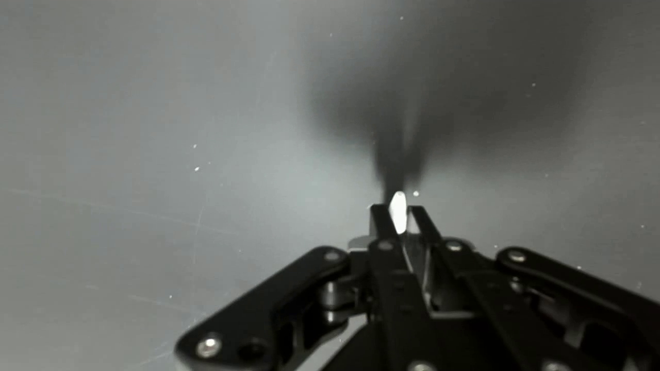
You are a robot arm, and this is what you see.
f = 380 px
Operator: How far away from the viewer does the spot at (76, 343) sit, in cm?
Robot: About 27.7 cm from the camera.
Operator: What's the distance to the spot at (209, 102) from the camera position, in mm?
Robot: It's roughly 195 mm from the lens.
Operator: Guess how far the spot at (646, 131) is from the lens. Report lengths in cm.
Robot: Roughly 17.9 cm.
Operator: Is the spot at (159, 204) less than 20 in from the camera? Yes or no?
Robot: Yes
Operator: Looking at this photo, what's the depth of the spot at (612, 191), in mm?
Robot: It's roughly 192 mm from the lens.
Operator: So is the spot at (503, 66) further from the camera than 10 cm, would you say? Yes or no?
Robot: Yes
